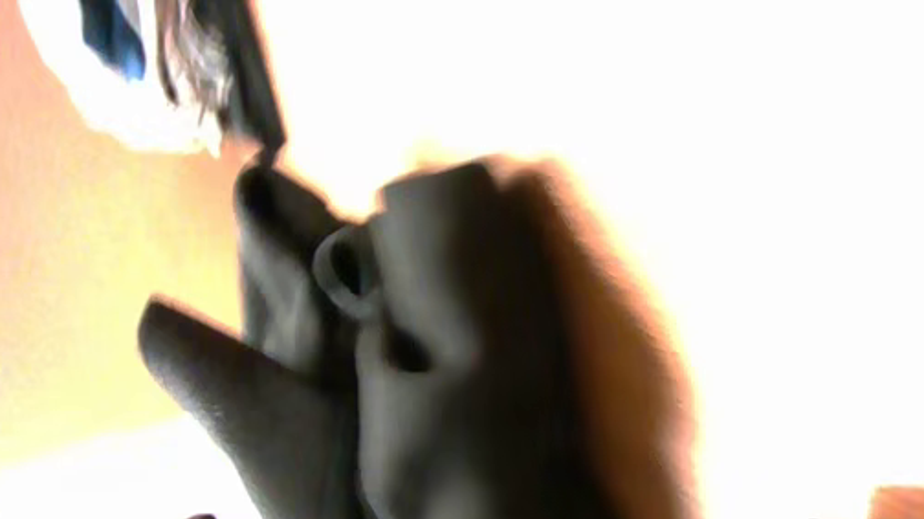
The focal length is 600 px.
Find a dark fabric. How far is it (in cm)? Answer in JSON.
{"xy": [393, 420], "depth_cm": 13.4}
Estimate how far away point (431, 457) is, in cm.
13.3
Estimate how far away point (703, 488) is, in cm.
12.8
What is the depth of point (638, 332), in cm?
13.0
